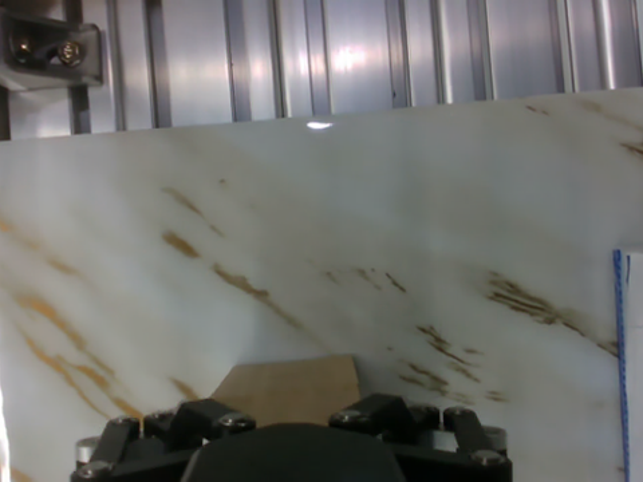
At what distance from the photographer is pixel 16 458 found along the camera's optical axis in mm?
289

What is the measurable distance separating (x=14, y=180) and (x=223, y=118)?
0.346 feet

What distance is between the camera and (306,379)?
244 mm

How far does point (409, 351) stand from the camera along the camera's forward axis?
0.959ft

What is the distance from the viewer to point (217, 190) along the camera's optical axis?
29.2cm

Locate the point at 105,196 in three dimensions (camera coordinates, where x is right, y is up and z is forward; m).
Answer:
(-0.105, 0.022, 0.291)

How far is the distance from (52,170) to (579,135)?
0.25 metres

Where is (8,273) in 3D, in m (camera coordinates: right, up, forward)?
(-0.151, -0.016, 0.290)

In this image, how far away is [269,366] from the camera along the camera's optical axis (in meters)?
0.28

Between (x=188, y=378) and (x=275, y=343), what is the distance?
0.04 m

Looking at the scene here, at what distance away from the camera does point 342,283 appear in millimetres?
292

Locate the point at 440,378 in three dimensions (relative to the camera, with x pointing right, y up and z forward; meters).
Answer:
(0.057, -0.066, 0.292)

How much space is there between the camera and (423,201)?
0.29 m

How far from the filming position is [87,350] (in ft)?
0.95

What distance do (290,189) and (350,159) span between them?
1.28 inches

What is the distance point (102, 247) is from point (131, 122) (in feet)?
0.20

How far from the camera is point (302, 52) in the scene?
0.29 meters

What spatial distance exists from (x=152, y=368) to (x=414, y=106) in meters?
0.18
